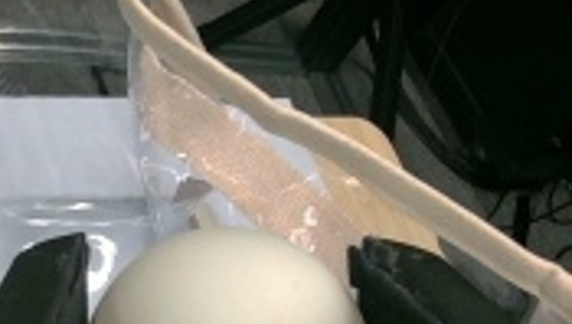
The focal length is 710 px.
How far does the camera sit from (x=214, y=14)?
59.79 inches

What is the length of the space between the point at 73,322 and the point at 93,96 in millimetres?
363

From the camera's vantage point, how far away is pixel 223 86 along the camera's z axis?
0.683 feet

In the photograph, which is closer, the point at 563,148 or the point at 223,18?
the point at 223,18

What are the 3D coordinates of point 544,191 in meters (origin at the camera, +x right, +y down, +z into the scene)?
(0.568, 0.073, 1.713)

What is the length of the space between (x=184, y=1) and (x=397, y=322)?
1471 millimetres

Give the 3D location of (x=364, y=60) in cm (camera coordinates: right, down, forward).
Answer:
(16.7, -22.2, 168.8)

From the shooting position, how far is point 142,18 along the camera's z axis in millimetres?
213

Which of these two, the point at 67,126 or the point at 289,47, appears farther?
the point at 289,47

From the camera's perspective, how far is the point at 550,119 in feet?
4.976

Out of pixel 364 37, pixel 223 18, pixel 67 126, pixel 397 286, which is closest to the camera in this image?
pixel 397 286

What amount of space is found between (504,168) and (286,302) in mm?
1572

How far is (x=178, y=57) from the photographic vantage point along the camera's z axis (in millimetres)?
213

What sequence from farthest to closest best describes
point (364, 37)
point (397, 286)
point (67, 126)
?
point (364, 37), point (67, 126), point (397, 286)

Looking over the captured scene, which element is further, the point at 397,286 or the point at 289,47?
the point at 289,47

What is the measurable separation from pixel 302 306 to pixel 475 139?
5.190 feet

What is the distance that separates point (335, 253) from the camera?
0.829ft

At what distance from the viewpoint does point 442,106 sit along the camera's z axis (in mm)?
1638

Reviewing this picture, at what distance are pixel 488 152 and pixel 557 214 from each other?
23.1 centimetres

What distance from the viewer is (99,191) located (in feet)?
1.246

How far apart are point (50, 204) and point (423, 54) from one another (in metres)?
1.295

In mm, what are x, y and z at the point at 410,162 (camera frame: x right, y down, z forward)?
(255, 5, 1579)

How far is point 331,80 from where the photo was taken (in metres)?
1.624
